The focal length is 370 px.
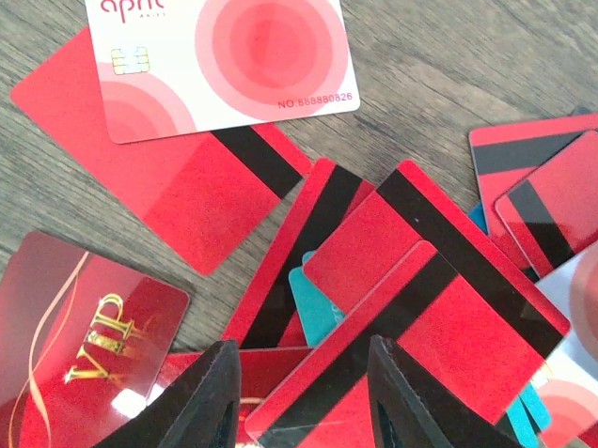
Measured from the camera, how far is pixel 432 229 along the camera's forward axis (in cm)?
12.6

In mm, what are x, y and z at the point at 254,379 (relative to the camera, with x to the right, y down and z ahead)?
(-14, 50, 118)

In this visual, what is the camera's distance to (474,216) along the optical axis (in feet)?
0.446

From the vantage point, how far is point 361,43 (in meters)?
0.136

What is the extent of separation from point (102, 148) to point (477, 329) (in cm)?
14.0

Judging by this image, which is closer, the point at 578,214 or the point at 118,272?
the point at 118,272

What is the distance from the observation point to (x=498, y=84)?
0.142m

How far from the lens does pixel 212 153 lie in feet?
0.410

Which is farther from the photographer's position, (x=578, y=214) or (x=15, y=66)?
(x=578, y=214)

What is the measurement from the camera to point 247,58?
12.8 centimetres

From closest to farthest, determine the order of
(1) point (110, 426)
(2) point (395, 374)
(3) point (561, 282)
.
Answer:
(2) point (395, 374)
(1) point (110, 426)
(3) point (561, 282)

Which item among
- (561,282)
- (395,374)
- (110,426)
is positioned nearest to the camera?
(395,374)

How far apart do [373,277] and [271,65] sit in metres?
0.082

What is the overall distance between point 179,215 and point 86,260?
31mm

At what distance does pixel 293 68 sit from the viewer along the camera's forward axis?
131mm

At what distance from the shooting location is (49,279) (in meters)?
0.114

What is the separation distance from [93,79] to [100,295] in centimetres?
7.0

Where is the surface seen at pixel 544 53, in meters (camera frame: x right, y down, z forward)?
(0.099, -0.069, 0.146)

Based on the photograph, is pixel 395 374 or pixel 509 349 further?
pixel 509 349

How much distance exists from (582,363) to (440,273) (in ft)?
0.217

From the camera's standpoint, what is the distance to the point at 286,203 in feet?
0.418

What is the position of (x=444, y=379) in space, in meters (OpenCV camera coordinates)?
(0.049, 0.053, 0.123)

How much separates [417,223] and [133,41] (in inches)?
4.46
